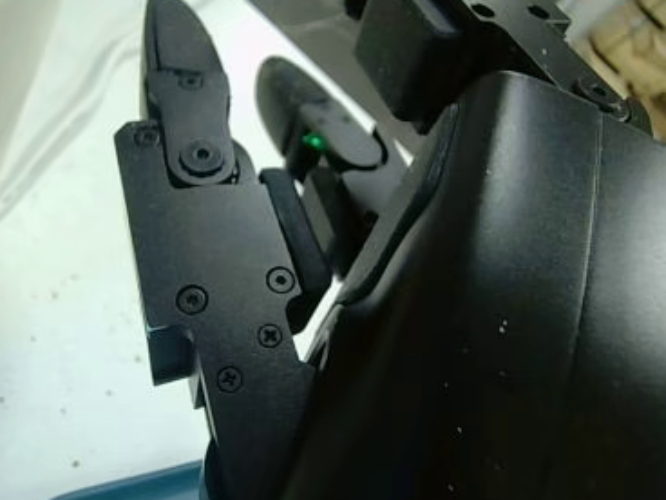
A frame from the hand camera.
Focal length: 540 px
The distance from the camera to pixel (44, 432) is 20.8 centimetres.
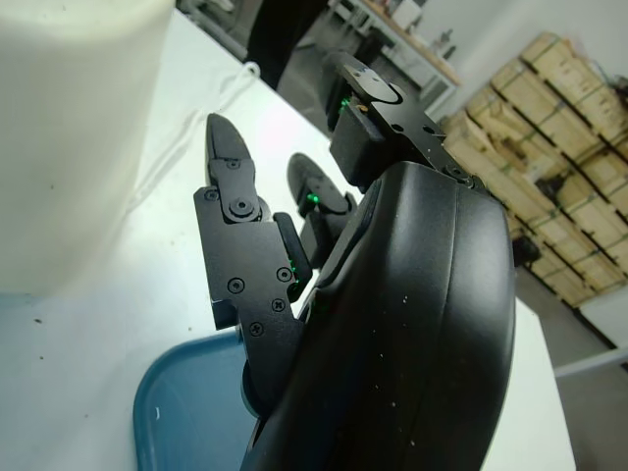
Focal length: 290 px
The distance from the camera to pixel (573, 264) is 223.9 centimetres.
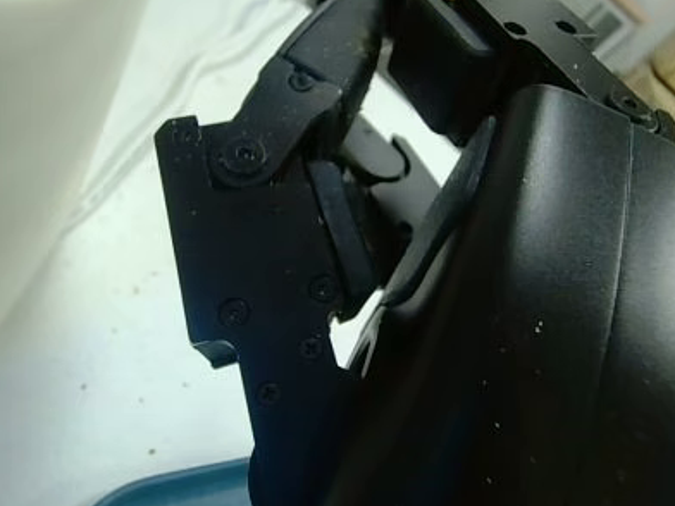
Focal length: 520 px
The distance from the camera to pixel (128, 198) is 26.7 centimetres.
